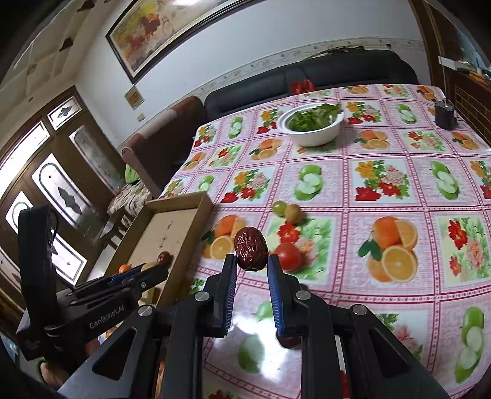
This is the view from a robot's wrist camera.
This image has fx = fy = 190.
**Question:** Longest visible extent of the wrinkled red date located at (249, 243)?
**Answer:** That's around 3.0 cm.

**Question:** gripper aperture needed for the wrinkled red date located at (249, 243)?
**Answer:** The wrinkled red date located at (249, 243): about 2.1 cm.

**Question:** closer one? the wrinkled red date located at (249, 243) / the shallow cardboard box
**Answer:** The wrinkled red date is closest.

**Question:** Checking: how far is the tomato located at (290, 257) from the shallow cardboard box located at (171, 225)?
**Answer:** Close to 27.4 cm.

